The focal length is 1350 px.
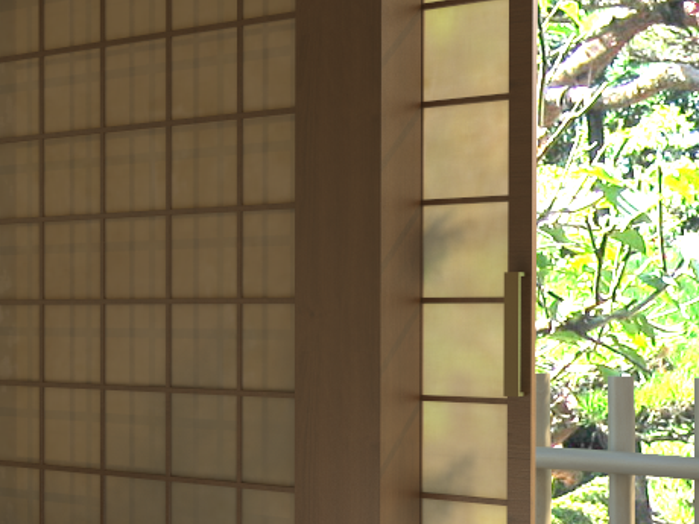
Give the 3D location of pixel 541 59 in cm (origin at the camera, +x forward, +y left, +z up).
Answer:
(928, -131, 137)

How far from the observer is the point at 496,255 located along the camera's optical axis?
3.34 meters

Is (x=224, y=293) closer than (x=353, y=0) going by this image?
No

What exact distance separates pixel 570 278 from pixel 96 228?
5683 millimetres

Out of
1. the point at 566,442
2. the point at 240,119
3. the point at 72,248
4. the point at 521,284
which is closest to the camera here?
the point at 521,284

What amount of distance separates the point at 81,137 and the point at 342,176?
102cm

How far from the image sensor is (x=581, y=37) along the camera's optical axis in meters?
9.23

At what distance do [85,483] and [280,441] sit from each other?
29.1 inches

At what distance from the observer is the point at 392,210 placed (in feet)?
11.0

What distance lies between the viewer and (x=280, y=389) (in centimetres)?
356

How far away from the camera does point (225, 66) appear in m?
3.70

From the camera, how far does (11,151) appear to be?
13.7 ft

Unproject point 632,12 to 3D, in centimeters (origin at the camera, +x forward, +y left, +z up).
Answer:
(917, -190, 167)

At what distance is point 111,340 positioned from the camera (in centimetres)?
391

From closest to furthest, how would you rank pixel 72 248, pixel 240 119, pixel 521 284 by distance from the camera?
pixel 521 284
pixel 240 119
pixel 72 248

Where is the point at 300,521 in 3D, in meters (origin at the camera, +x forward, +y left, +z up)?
(3.40, 0.13, -0.66)

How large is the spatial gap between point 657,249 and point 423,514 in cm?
597

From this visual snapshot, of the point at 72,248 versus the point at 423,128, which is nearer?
the point at 423,128

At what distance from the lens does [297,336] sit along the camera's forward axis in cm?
342

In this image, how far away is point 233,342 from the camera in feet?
12.0

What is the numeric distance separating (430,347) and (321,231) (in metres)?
0.41

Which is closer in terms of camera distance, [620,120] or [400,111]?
[400,111]

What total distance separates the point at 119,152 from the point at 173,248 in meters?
0.35
